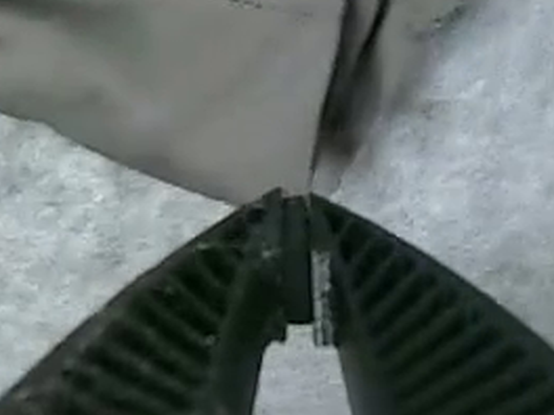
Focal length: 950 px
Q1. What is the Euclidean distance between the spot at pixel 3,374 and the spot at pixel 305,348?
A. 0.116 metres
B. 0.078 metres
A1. B

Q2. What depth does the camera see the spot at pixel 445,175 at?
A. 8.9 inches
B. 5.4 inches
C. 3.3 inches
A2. A

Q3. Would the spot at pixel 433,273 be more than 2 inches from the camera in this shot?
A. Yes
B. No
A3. A

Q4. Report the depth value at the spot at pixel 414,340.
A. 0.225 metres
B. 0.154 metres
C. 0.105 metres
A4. C

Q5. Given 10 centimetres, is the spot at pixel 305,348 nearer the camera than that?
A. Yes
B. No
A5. B

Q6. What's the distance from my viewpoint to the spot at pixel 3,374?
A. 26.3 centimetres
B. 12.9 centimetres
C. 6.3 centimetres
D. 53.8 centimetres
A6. A

